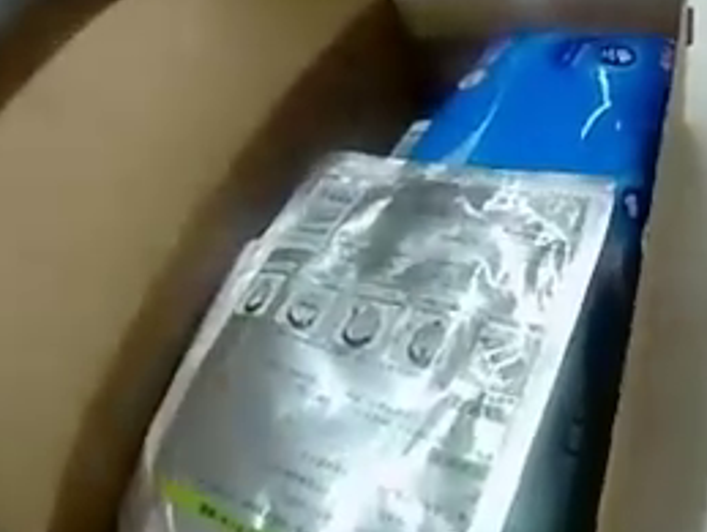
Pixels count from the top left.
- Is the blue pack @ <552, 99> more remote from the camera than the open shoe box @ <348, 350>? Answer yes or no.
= Yes.
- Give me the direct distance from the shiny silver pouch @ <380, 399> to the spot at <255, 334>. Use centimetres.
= 5.2
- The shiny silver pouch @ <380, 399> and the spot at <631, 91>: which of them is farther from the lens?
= spot at <631, 91>
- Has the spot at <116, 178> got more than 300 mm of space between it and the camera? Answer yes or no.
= No.
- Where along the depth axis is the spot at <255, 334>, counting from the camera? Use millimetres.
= 183
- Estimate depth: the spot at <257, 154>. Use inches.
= 8.9
